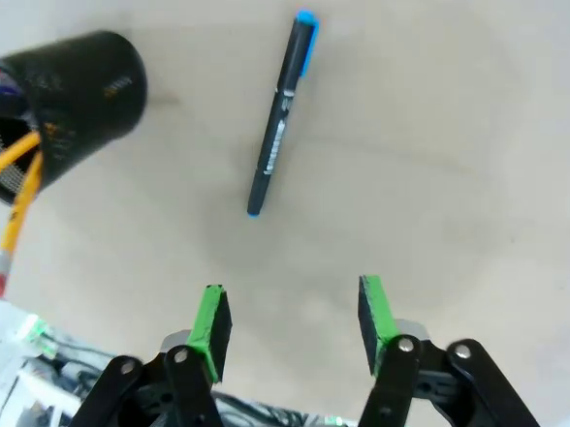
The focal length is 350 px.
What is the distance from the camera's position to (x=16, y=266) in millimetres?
352

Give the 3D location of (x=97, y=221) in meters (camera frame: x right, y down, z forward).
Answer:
(-0.163, 0.006, 0.276)

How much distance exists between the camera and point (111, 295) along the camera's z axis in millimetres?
327

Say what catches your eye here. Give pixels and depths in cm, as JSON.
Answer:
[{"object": "orange pencils", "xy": [23, 200], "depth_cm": 12.2}, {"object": "holder", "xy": [74, 96], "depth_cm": 14.7}]

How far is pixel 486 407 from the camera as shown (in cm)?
7.0

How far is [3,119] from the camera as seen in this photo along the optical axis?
165 mm

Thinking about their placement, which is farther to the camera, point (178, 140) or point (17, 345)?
point (17, 345)

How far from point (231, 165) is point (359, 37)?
11.2cm

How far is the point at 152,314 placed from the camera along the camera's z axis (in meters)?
0.325

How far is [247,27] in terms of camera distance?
180 mm

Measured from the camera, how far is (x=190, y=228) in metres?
0.258

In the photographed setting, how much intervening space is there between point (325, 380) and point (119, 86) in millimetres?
315

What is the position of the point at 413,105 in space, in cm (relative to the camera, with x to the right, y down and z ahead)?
(7.2, -6.2, 18.4)

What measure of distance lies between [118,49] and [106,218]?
0.479 feet

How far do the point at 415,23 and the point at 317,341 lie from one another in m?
0.258

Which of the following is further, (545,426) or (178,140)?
(545,426)

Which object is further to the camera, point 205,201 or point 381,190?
point 205,201

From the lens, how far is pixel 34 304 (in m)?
0.389
